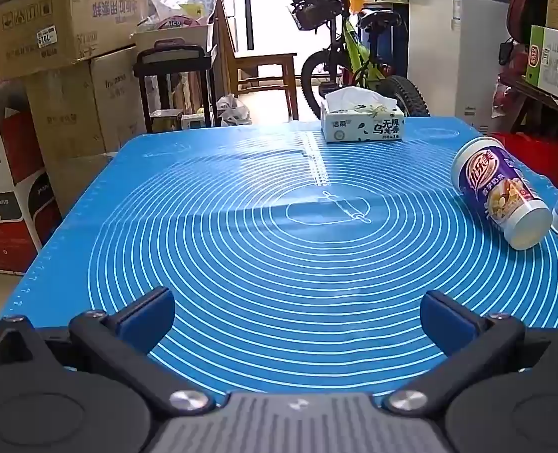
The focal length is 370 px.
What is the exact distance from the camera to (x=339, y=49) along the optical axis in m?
1.458

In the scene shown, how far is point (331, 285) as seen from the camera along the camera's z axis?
0.309 metres

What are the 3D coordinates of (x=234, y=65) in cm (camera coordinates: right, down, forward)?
(-24.3, -83.9, 182.1)

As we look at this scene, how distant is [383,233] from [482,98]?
1312mm

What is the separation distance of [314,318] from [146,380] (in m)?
0.223

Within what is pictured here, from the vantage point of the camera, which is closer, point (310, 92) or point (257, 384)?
point (257, 384)

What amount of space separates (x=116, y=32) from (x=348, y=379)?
0.952 metres

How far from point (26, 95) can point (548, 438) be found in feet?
3.836

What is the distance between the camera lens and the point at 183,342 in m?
0.265

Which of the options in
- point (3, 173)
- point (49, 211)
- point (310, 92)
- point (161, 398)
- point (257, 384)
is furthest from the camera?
point (310, 92)

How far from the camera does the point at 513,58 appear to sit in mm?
1118

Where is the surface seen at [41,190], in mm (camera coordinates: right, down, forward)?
(-696, -91, 929)

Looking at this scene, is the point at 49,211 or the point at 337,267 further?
the point at 49,211

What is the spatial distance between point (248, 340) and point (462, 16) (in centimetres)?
145.6

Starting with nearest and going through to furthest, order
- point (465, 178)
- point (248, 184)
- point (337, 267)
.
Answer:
point (337, 267) < point (465, 178) < point (248, 184)

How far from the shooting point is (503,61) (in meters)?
1.164

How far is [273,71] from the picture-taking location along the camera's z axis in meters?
2.708

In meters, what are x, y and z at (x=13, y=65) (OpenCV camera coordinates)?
(-0.632, -0.360, 0.653)

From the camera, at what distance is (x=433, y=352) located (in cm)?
23.8

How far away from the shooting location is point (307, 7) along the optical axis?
1362 millimetres

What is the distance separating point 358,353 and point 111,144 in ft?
2.755

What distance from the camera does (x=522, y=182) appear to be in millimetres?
313

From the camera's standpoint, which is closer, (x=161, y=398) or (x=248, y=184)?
(x=161, y=398)
